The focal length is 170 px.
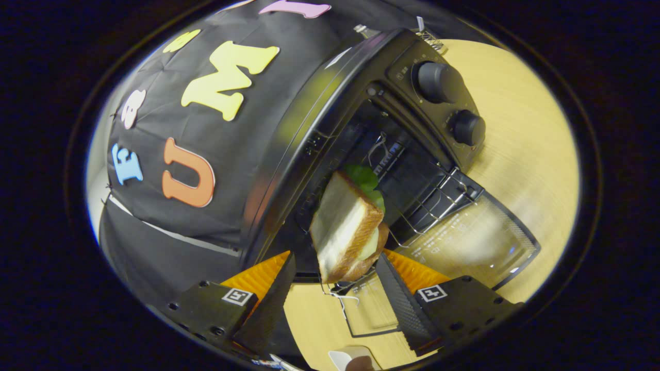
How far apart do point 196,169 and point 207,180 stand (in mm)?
72

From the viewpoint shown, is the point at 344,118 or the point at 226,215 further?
the point at 226,215

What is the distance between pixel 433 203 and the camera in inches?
6.46

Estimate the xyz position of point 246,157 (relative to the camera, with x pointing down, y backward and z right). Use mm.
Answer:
(-123, -527, -317)

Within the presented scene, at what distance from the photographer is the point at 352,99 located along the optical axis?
0.255 ft

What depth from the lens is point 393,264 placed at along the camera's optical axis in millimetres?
116

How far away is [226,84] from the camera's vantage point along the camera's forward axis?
37.2cm

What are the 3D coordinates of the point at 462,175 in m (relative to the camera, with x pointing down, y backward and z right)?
(-0.015, -0.134, 0.132)

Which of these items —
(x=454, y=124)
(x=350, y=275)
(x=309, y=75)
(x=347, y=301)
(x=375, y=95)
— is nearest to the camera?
(x=375, y=95)

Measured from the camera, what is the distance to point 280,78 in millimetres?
419

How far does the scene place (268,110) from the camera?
1.539 ft

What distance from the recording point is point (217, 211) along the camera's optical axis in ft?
1.933

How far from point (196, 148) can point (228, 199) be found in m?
0.276

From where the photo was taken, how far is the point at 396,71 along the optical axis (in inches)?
2.76

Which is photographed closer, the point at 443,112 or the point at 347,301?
the point at 443,112

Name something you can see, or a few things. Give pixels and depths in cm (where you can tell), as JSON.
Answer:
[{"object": "black toaster oven", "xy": [330, 118], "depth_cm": 8.3}, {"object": "light wooden table", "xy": [526, 165]}, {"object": "wire rack", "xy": [438, 201]}, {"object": "toasted sandwich", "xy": [342, 226]}]

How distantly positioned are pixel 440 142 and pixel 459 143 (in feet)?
0.093

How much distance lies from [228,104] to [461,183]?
2.179 ft
